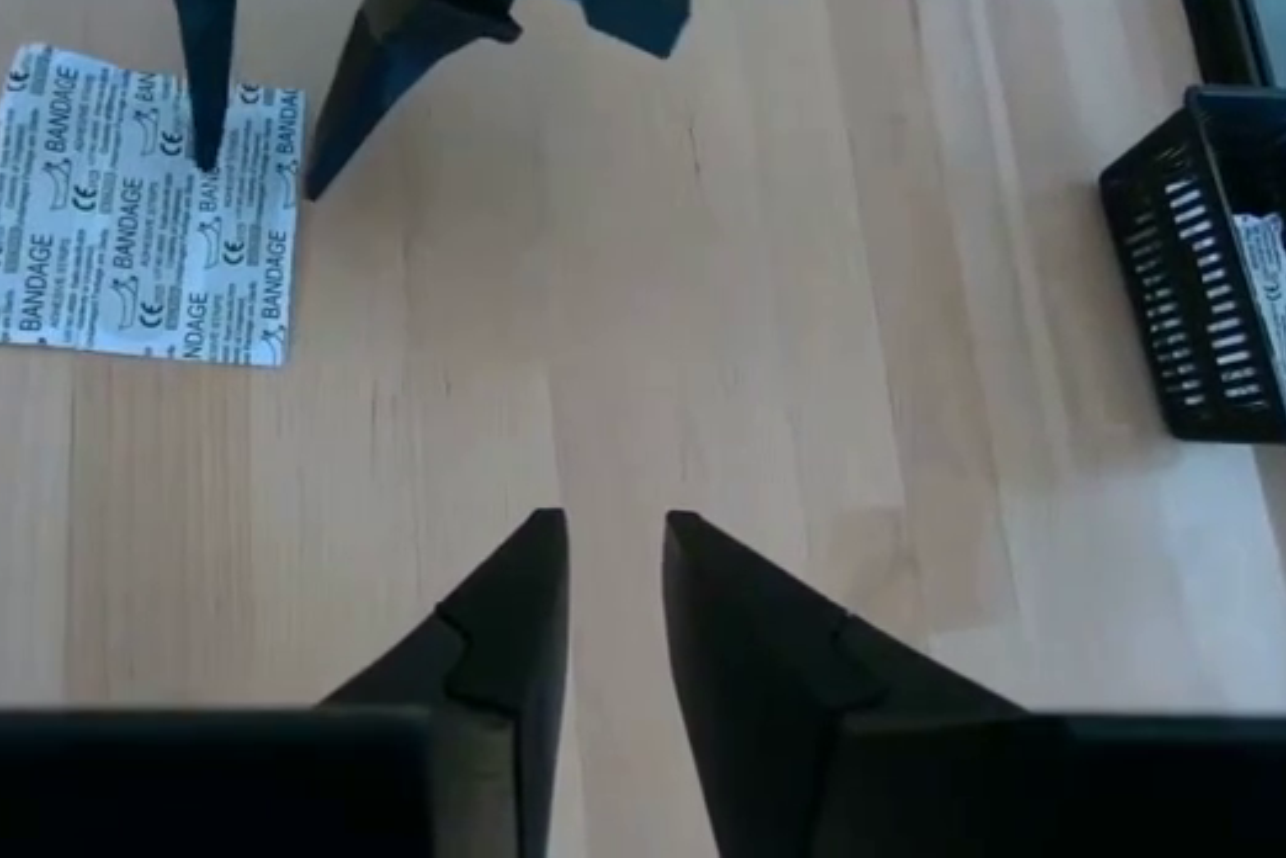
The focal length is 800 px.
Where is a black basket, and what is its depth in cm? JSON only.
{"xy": [1237, 156], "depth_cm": 38.6}
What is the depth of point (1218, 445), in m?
0.368
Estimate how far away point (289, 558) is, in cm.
23.0
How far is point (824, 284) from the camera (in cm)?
31.3
